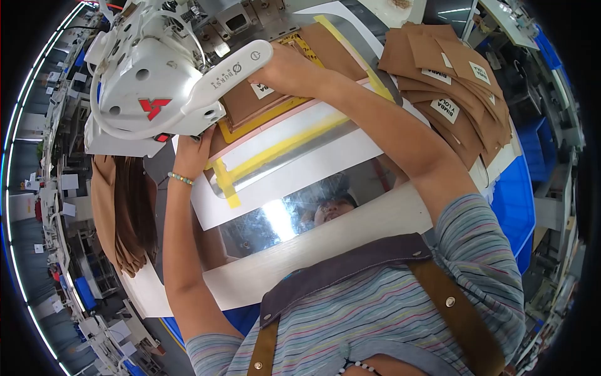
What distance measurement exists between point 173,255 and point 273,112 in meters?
0.318

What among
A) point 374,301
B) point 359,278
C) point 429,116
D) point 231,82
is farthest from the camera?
point 429,116

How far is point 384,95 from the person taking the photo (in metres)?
0.293

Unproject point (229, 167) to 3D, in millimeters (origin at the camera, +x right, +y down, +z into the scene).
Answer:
(-126, -53, 343)

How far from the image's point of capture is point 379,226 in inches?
13.17

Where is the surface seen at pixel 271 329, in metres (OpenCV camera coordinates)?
(-0.034, 0.181, 0.213)

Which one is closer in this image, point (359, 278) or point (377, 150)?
point (359, 278)

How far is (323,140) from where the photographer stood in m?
0.315

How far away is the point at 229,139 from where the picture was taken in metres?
0.336

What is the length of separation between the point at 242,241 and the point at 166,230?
0.496 feet

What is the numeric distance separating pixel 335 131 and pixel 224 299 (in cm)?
42.6

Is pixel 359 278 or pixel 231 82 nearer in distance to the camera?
pixel 231 82

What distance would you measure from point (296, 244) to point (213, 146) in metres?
0.242

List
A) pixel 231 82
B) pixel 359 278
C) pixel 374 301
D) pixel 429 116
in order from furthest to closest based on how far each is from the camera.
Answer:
pixel 429 116
pixel 359 278
pixel 374 301
pixel 231 82

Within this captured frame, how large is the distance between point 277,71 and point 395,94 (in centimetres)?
21.7

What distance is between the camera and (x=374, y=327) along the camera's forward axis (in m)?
0.162

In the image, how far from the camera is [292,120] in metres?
0.319

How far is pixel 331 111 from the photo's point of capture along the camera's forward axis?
30.6cm

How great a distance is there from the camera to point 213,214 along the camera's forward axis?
0.356 m

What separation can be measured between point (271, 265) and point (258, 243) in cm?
5.2

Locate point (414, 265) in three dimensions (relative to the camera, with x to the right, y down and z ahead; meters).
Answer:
(0.140, 0.083, 0.187)

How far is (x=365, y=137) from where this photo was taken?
30.5 cm

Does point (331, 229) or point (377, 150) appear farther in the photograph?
point (331, 229)
